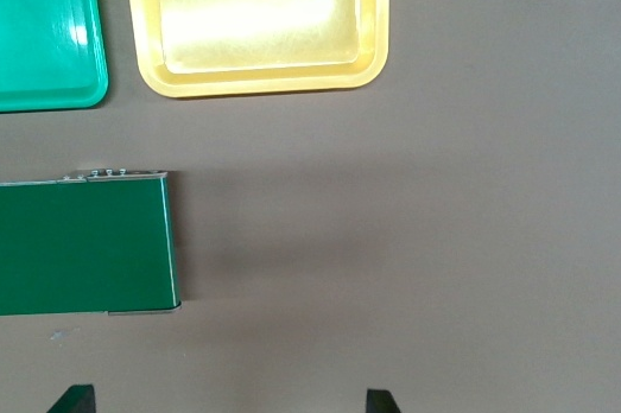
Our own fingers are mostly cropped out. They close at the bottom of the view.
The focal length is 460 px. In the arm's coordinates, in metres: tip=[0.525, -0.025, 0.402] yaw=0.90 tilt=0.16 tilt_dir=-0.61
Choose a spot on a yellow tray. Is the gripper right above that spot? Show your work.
Yellow tray: at (234, 19)
Going straight down, the gripper lands at: (249, 192)
Offset right in the picture ≈ -0.013 m
Offset up in the picture ≈ 0.192 m
Picture right, in the arm's axes = (cos(yaw), sin(yaw)) = (cos(0.90), sin(0.90)) = (0.622, 0.783)
Picture up, in the arm's axes = (-sin(yaw), cos(yaw)) = (-0.783, 0.622)
Move = offset right × picture right + offset up × picture up = -0.013 × (0.622, 0.783) + 0.192 × (-0.783, 0.622) = (-0.158, 0.109) m
Goal = tip + move = (0.525, -0.025) + (-0.158, 0.109) = (0.367, 0.084) m
Distance to move = √((-0.158)² + 0.109²) = 0.192 m
Lined up (within 0.02 m)? 0.192 ≥ 0.02, so no
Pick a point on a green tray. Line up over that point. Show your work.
Green tray: at (76, 242)
Going straight down, the gripper lands at: (249, 192)
Offset right in the picture ≈ -0.188 m
Offset up in the picture ≈ -0.041 m
Picture right, in the arm's axes = (cos(yaw), sin(yaw)) = (cos(0.90), sin(0.90)) = (0.622, 0.783)
Picture up, in the arm's axes = (-sin(yaw), cos(yaw)) = (-0.783, 0.622)
Move = offset right × picture right + offset up × picture up = -0.188 × (0.622, 0.783) + (-0.041) × (-0.783, 0.622) = (-0.085, -0.173) m
Goal = tip + move = (0.525, -0.025) + (-0.085, -0.173) = (0.440, -0.198) m
Distance to move = √((-0.085)² + (-0.173)²) = 0.193 m
Lined up before moving (within 0.02 m)? 0.193 ≥ 0.02, so no
